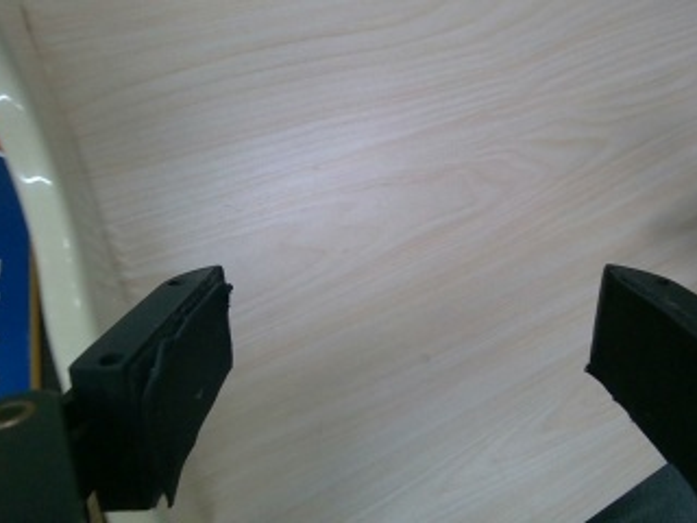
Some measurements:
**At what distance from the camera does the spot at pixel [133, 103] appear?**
275 millimeters

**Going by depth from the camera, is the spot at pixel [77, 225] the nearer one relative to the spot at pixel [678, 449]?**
no

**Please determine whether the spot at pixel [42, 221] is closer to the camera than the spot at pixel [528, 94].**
yes

